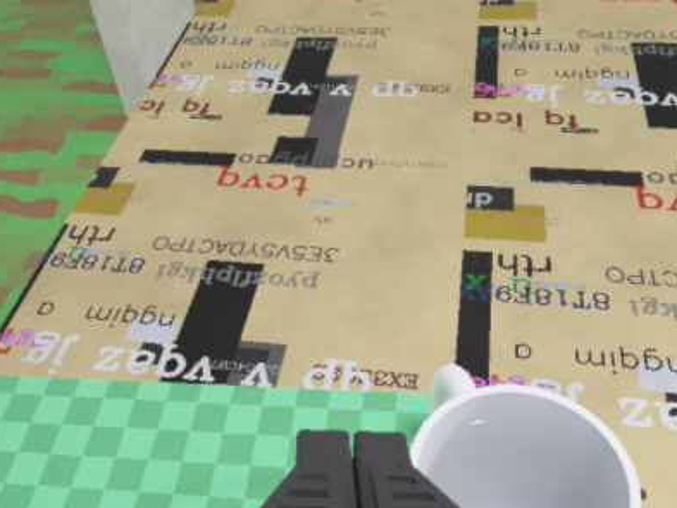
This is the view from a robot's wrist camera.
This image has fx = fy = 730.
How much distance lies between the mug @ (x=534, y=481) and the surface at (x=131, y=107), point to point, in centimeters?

I get 186.6 centimeters.

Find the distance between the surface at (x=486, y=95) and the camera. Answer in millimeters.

Around 583 millimeters.

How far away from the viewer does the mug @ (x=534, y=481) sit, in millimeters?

292 millimeters from the camera.

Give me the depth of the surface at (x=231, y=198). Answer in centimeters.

Its depth is about 51.3 centimeters.

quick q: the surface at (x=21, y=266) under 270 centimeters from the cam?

Yep.

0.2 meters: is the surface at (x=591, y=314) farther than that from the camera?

Yep.

